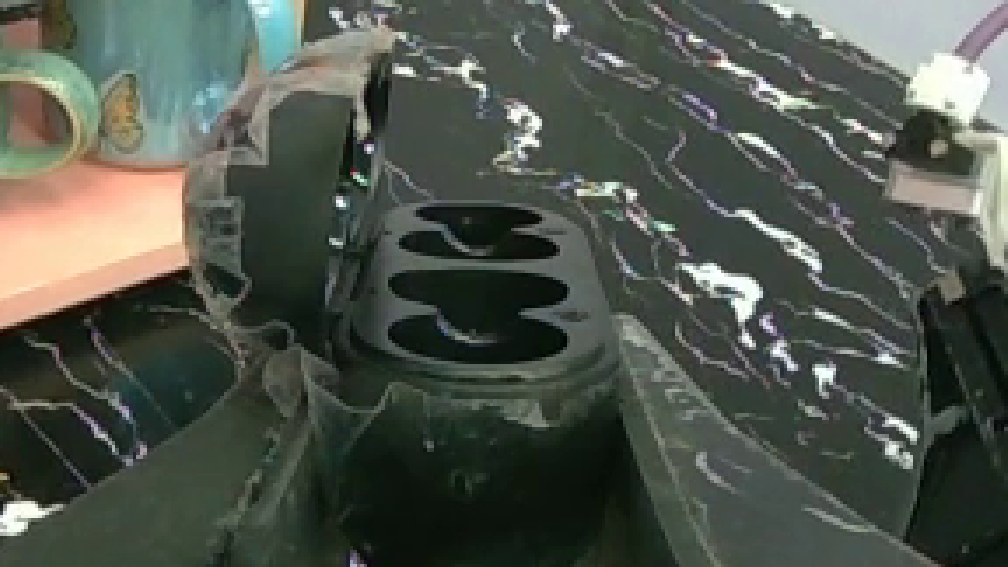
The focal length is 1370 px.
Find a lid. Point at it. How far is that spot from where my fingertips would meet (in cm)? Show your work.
Where the fingertips would meet: at (470, 351), depth ~ 14.9 cm
Lid: at (285, 180), depth ~ 10.7 cm
Ahead = object depth - fingertip depth = 10.7 - 14.9 = -4.2 cm
Right of the fingertips ~ -1.4 cm
Down from the fingertips ~ -1.9 cm
Distance = sqrt(ahead**2 + right**2 + down**2) = sqrt((-4.2)**2 + (-1.4)**2 + (-1.9)**2) = 4.8 cm
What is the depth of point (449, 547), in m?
0.11
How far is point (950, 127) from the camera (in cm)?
42.7
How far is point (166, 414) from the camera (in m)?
0.49
